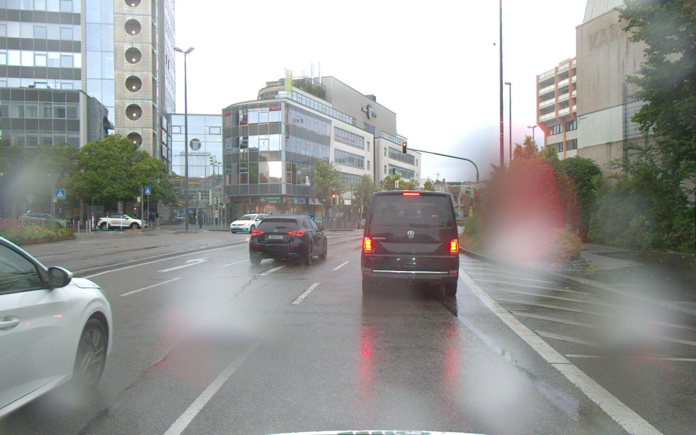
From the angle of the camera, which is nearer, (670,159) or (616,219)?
(670,159)

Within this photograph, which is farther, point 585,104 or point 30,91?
point 30,91

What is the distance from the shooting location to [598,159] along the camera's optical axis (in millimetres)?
30205

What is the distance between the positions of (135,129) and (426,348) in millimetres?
73301

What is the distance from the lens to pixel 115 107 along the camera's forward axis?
7565 centimetres

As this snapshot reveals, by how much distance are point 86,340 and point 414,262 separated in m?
6.66

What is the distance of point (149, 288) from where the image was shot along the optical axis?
465 inches

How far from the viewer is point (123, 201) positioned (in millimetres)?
70469

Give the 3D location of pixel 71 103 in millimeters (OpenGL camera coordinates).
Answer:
(-36033, 13429, -74834)

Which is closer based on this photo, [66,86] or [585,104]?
[585,104]

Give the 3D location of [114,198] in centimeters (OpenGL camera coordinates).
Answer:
(-2878, 178, -7043)

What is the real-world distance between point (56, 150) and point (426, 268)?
6987cm

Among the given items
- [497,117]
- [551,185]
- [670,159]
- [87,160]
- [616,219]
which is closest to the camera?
[551,185]

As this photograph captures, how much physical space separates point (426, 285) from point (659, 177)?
14716 mm

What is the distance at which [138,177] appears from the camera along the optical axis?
235ft

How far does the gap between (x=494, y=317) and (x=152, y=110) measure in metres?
75.0

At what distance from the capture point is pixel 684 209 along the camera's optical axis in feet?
67.5

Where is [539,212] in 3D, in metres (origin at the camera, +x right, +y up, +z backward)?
(5.71, 0.05, -17.94)

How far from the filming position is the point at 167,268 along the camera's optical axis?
16.1m

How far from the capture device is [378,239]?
10682 millimetres

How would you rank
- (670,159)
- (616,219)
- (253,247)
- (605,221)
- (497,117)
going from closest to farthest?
(253,247)
(670,159)
(616,219)
(605,221)
(497,117)

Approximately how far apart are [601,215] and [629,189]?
172 cm

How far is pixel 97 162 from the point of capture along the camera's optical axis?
6722 cm
